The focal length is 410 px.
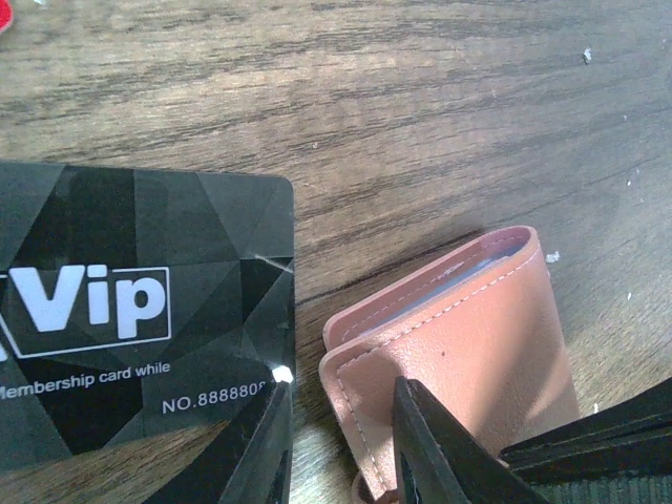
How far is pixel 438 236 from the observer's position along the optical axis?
0.121m

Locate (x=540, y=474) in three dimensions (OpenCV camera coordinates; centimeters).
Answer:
(4.6, 5.0, 9.3)

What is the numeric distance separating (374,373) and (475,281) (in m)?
0.035

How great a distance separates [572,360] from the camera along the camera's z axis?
0.161 metres

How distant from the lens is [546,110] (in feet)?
0.472

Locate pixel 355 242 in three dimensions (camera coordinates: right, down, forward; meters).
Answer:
(0.004, -0.004, 0.107)

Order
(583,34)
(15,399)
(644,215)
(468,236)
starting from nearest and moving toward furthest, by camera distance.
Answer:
1. (15,399)
2. (468,236)
3. (583,34)
4. (644,215)

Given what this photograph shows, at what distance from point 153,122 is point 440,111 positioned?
0.254 feet

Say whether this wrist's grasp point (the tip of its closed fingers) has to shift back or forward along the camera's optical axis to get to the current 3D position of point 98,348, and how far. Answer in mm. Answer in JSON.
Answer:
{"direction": "back", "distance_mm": 17}

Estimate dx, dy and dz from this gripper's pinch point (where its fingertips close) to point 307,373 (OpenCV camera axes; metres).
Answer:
(-0.009, -0.006, 0.006)

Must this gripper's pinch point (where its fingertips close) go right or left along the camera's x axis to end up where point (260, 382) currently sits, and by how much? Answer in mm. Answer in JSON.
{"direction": "left", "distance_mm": 19}

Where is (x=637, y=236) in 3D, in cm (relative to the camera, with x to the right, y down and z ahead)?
(13.3, -0.8, 18.2)

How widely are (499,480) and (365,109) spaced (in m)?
0.086

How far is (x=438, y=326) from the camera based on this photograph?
99 mm

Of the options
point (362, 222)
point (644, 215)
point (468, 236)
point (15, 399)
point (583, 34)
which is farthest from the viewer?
point (644, 215)

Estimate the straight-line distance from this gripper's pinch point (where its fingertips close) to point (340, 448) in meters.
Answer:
0.021

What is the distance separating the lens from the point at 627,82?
170mm

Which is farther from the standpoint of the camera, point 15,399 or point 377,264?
point 377,264

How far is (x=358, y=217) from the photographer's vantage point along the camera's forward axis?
4.19 inches

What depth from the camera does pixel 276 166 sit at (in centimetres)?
9.5

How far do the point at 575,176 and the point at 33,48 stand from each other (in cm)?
16.6

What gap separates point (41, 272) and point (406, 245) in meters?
0.084

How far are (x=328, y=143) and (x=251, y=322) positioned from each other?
0.153 ft

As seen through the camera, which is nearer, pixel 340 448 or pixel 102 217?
pixel 102 217

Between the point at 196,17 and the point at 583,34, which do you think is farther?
the point at 583,34

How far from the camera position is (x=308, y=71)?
97mm

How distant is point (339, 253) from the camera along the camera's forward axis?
104 millimetres
